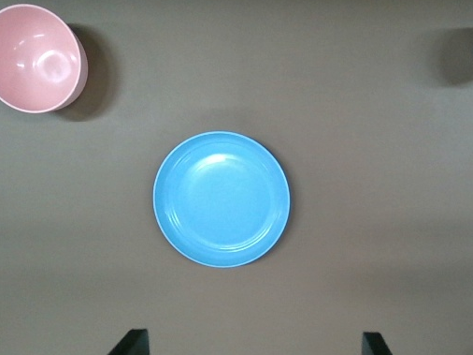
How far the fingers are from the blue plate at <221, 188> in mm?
390 mm

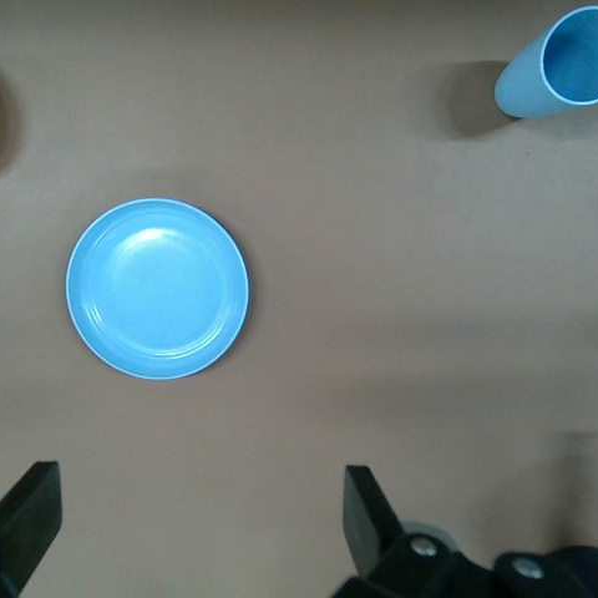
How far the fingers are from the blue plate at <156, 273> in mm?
390 mm

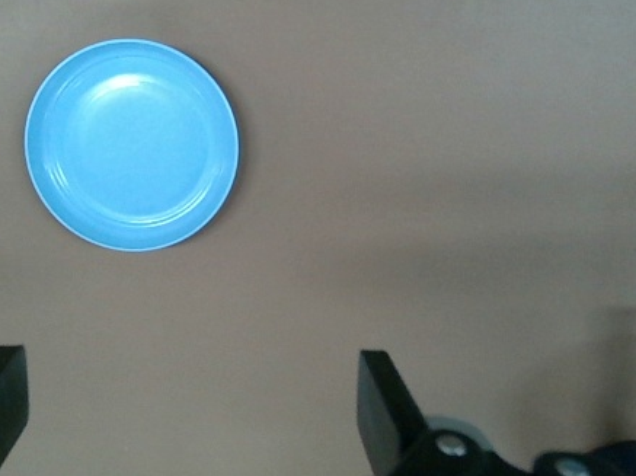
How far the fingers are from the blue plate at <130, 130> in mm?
390 mm

